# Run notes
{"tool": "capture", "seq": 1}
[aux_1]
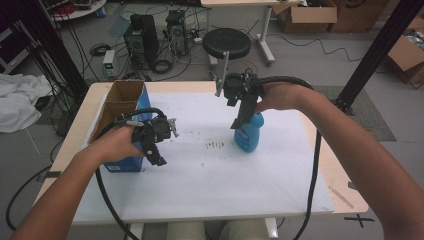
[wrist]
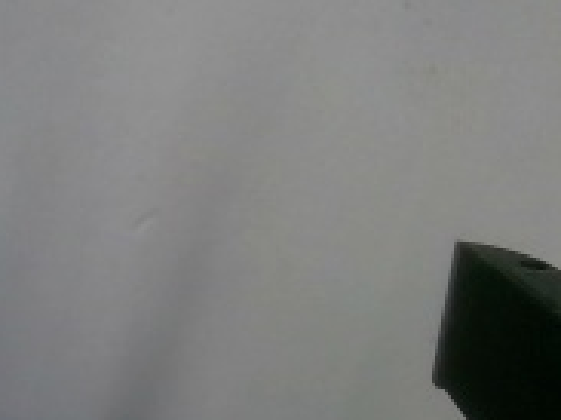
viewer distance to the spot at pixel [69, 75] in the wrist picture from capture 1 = 19.3 centimetres
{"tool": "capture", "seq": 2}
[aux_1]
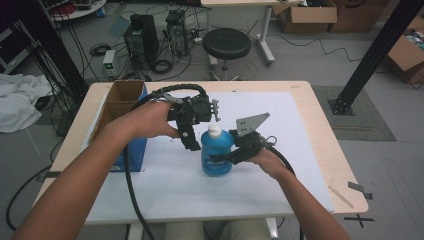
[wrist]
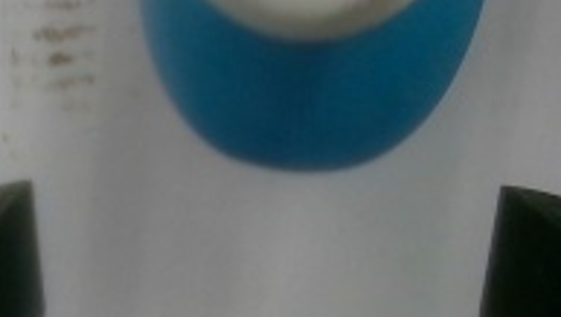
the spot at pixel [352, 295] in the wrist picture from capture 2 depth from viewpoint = 29.0 centimetres
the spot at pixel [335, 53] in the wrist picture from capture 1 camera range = 20.5 centimetres
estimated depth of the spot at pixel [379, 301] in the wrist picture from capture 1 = 21.5 centimetres
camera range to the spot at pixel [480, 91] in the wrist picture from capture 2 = 28.3 centimetres
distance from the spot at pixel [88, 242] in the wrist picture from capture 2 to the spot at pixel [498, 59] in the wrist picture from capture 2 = 19.7 centimetres
